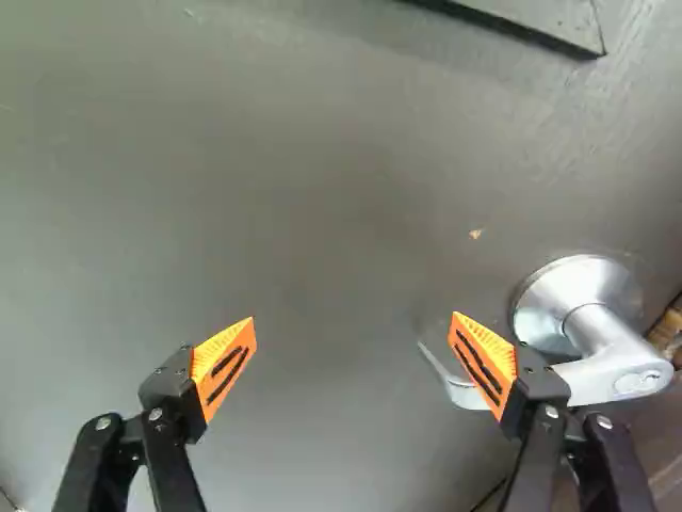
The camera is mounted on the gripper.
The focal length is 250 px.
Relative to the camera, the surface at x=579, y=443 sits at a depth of 9.9 cm.
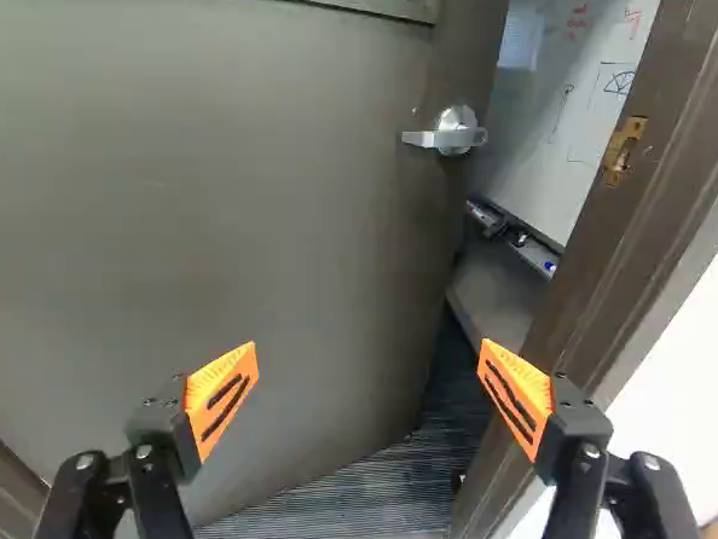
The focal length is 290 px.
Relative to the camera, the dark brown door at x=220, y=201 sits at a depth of 43.7 cm.
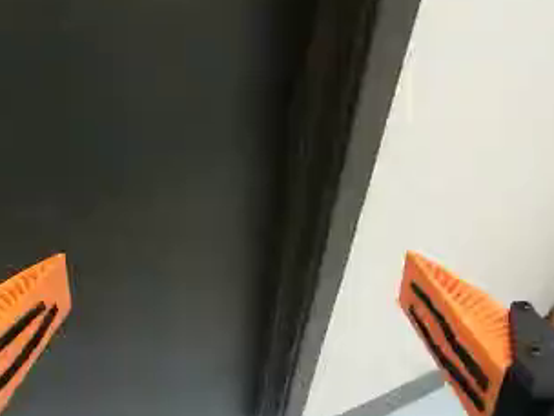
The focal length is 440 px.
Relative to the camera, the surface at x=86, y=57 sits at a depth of 31.1 cm.
